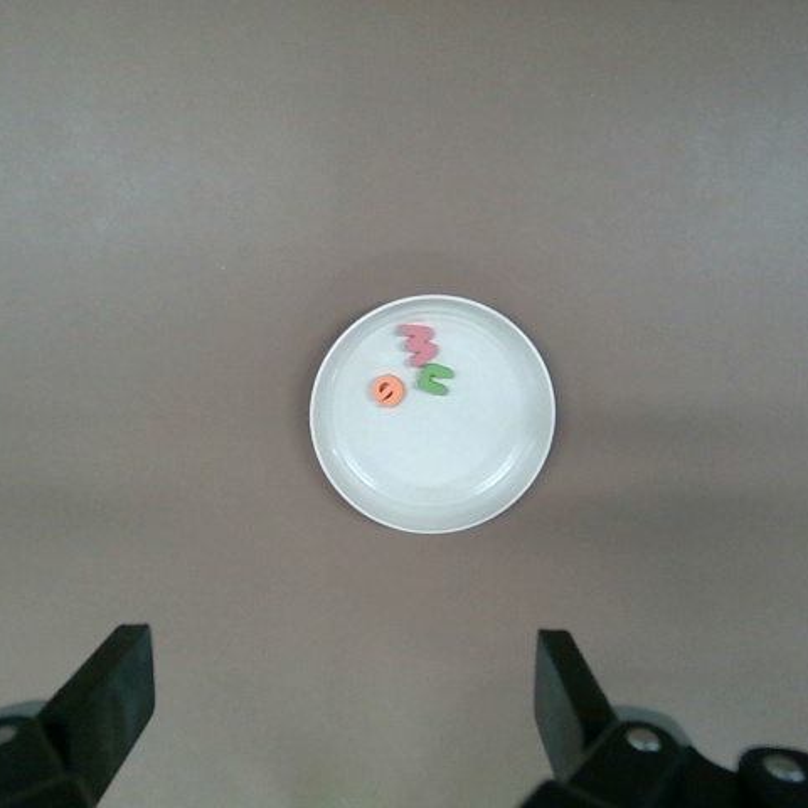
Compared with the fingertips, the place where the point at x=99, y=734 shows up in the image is lower.
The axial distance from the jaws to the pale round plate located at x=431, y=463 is 39.0 cm.
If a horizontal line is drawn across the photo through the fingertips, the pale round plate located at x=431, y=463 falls above it.
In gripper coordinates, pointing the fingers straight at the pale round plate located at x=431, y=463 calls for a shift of 4.7 cm to the right and 3.4 cm down.
